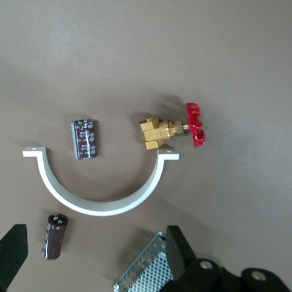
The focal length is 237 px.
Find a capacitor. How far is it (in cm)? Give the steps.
Pixel: (85, 138)
Opposite edges: (73, 140), (95, 138)
Size in the image = √((95 − 73)² + (140 − 138)²) = 22 px
Actual size ≈ 2.7 cm
Distance = focal length × actual size / size in the image = 237 × 2.7 / 22 = 29.1 cm
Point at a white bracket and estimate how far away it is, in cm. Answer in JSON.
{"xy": [100, 203], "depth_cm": 33.9}
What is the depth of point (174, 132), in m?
0.280
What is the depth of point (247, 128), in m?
0.297
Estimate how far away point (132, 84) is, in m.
0.291
